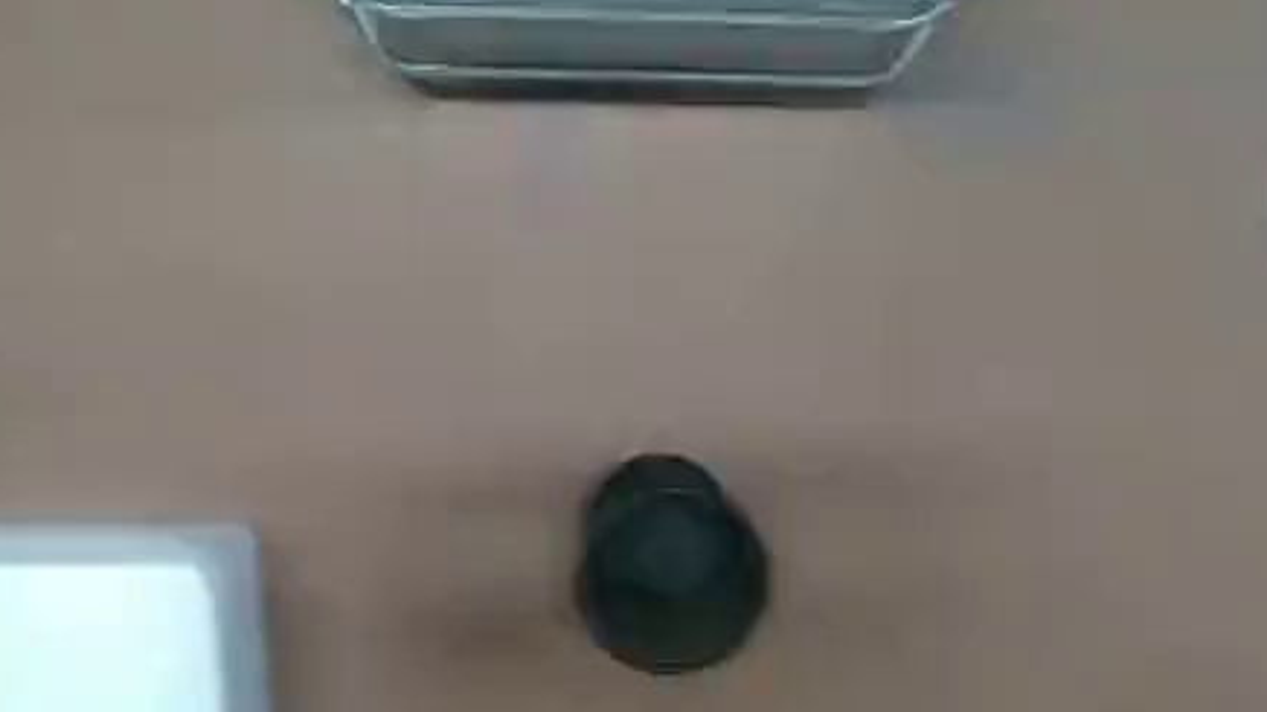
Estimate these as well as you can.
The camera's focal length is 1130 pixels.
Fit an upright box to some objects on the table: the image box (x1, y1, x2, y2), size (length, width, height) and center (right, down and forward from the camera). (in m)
1. black cylindrical object: [575, 453, 770, 674]; [0.085, 0.084, 0.105]; [0.015, 0.096, 0.551] m

